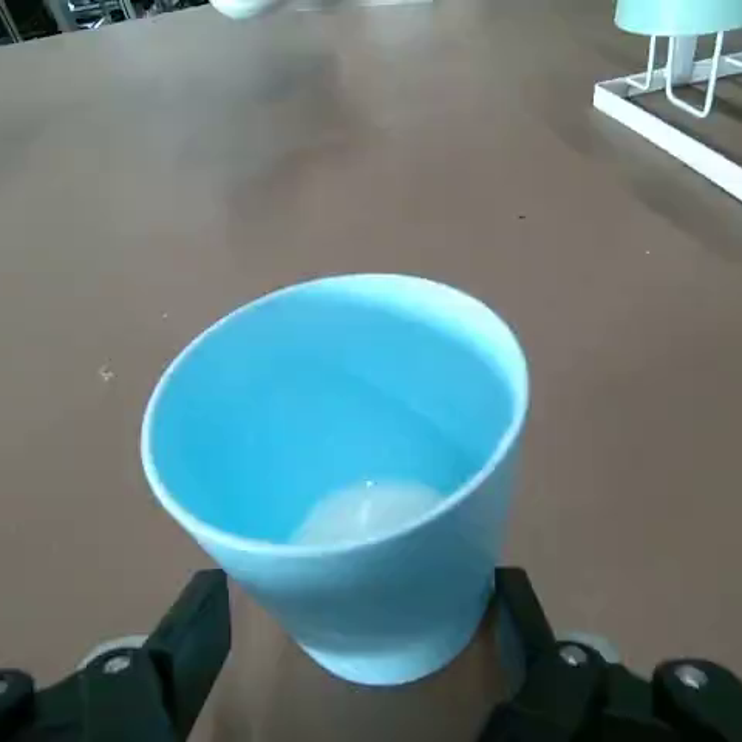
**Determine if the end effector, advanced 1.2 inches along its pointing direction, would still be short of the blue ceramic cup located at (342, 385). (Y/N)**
N.

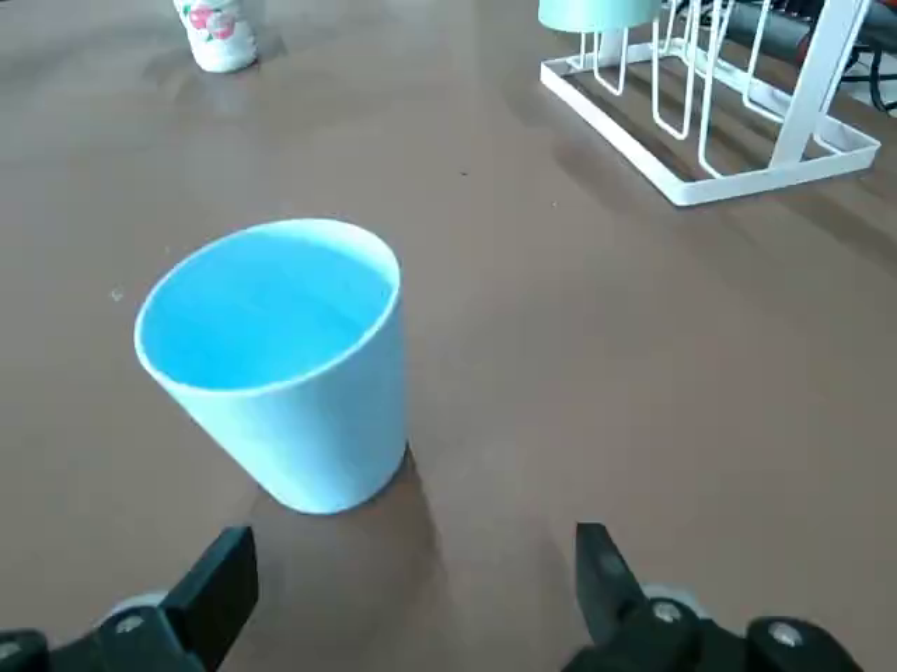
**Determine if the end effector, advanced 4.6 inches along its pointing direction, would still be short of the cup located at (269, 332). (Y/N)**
N.

